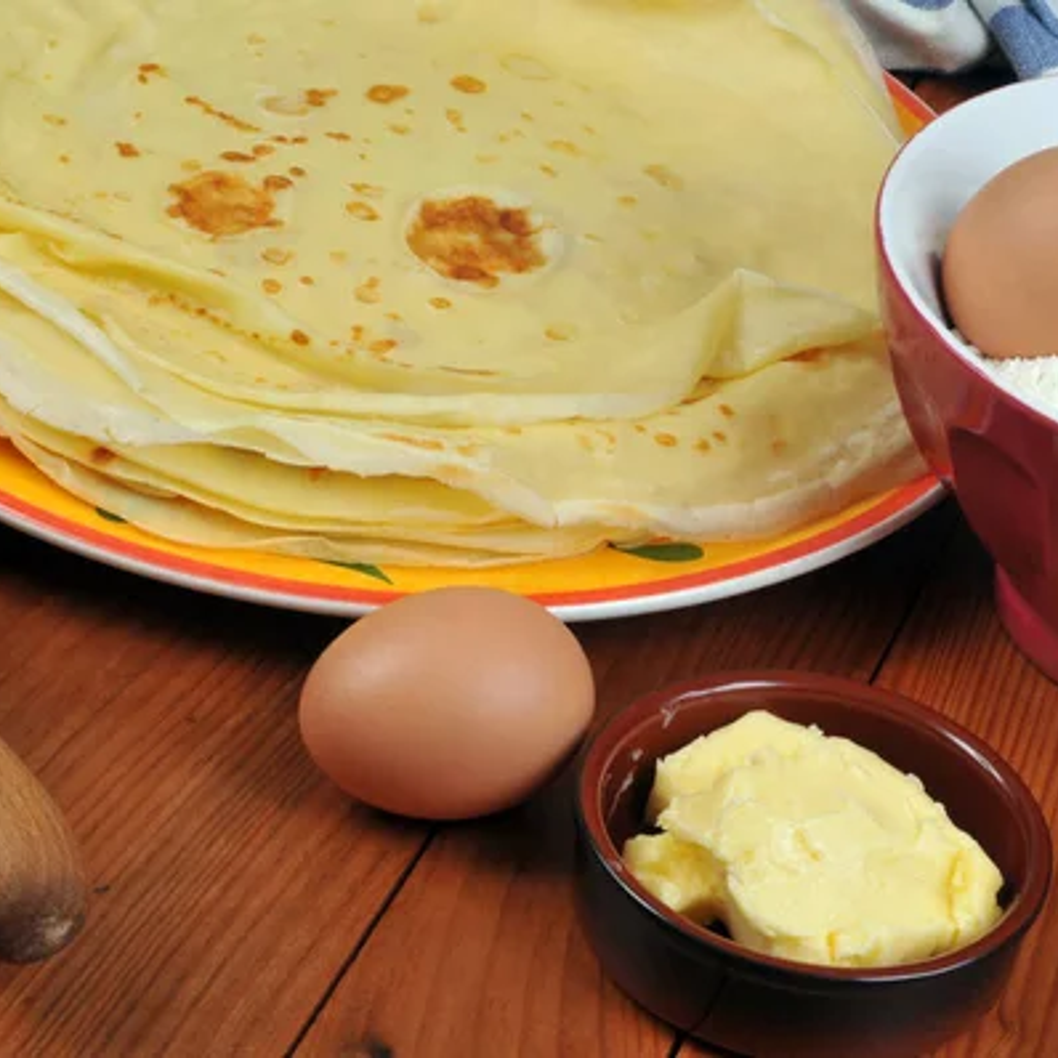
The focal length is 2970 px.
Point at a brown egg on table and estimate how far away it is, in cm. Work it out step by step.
Position in the image: (447, 703)
Endpoints: (301, 732), (594, 679)
Apparent span = sqrt((594 - 301)^2 + (732 - 679)^2) = 298 px
Actual span: about 5.7 cm
Depth = focal length * actual span / apparent span = 2970 * 5.7 / 298 = 56.8 cm
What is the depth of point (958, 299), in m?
0.610
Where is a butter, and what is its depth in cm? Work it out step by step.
Position in the image: (812, 849)
Endpoints: (649, 801), (1000, 913)
Apparent span = sqrt((1000 - 649)^2 + (913 - 801)^2) = 368 px
Actual span: about 6.7 cm
Depth = focal length * actual span / apparent span = 2970 * 6.7 / 368 = 54.1 cm
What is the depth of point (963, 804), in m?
0.575
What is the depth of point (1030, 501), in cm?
59.2
